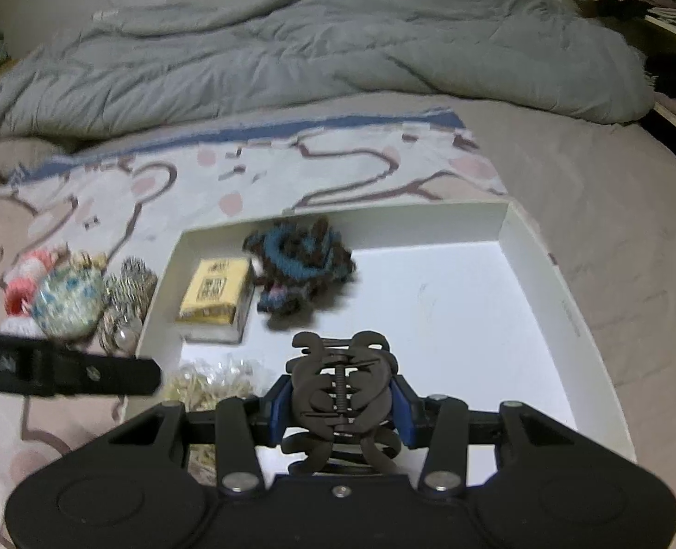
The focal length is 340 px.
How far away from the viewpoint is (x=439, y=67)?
59.3 centimetres

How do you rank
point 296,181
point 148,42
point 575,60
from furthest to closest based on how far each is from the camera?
point 148,42, point 575,60, point 296,181

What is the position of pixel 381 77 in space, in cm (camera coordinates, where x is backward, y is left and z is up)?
(-61.1, -8.4, 39.8)

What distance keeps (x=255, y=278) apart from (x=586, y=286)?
13.50 inches

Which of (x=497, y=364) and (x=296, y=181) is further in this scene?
(x=296, y=181)

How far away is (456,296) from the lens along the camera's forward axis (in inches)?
11.16

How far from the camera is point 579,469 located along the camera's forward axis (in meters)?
0.047

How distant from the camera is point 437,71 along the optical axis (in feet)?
1.959

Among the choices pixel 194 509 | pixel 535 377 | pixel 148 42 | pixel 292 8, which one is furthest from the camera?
pixel 292 8

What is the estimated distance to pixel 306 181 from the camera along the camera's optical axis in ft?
1.346

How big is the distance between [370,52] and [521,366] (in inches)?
25.01

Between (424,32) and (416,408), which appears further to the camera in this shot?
(424,32)

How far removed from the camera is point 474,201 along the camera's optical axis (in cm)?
29.8

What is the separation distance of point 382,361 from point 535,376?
16.9cm

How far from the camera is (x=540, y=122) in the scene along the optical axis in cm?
56.6

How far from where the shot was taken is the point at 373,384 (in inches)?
4.97

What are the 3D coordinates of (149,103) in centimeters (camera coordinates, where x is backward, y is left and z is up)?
(-58.1, 39.3, 36.4)

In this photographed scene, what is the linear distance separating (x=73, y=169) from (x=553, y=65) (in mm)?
1052

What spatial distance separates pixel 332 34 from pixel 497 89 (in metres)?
0.361

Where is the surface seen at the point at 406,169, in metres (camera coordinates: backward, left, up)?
(-0.408, -0.084, 0.130)

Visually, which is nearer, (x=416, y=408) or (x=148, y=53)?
(x=416, y=408)

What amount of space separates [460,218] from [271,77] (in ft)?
1.676

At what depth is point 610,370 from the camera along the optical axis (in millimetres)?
242
